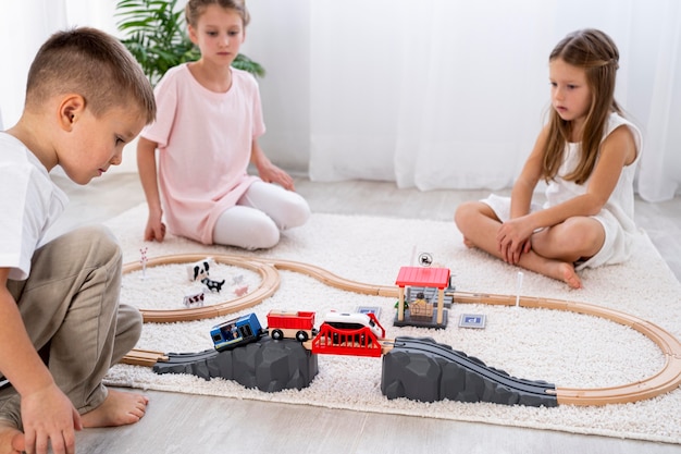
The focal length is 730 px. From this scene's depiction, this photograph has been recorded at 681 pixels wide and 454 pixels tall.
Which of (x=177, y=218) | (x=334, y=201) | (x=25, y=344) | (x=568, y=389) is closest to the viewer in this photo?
(x=25, y=344)

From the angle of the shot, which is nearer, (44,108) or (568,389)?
(44,108)

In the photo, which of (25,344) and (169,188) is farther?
(169,188)

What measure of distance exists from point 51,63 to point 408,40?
5.93 feet

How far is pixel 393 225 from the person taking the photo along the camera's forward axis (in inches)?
86.0

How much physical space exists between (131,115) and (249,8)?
1952 mm

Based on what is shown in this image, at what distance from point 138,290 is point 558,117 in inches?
44.1

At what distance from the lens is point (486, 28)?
8.57 ft

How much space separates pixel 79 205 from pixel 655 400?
187 cm

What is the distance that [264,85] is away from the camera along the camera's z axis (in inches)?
115

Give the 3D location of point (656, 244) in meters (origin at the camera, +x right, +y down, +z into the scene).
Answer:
(0.89, 0.05, 2.05)

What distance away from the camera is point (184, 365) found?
4.14 feet

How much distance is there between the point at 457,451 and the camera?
1.05 metres

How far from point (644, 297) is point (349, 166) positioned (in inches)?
56.1

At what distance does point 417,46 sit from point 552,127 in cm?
90

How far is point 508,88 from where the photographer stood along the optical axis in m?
2.66

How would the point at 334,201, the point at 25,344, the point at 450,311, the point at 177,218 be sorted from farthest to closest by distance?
1. the point at 334,201
2. the point at 177,218
3. the point at 450,311
4. the point at 25,344

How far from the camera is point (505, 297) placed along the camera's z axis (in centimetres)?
157

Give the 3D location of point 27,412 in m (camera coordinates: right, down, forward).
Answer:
(-0.38, 0.22, 0.88)

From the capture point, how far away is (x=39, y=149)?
100cm

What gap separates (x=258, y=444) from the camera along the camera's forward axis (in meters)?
1.07

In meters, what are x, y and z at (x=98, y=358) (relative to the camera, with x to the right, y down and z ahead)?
(-0.36, 0.19, 1.07)
